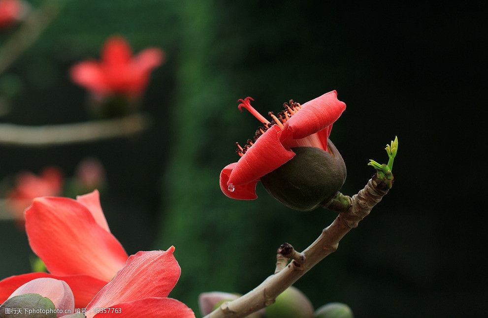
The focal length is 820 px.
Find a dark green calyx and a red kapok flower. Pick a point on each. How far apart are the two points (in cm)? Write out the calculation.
Dark green calyx: pixel (307, 177), depth ≈ 35.2 cm
Red kapok flower: pixel (288, 145), depth ≈ 35.5 cm
Offset in the image plane ≈ 1.6 cm
Depth offset = 35.5 − 35.2 = 0.3 cm
Total distance = √(offset in the image plane² + depth offset²) = √(1.6² + 0.3²) = 1.6 cm
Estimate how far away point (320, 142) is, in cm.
37.2
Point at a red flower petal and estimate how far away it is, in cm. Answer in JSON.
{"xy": [72, 239], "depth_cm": 37.6}
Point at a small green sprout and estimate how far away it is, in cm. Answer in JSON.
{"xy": [385, 167], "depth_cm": 34.5}
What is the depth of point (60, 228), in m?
0.376
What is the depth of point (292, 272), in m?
0.339
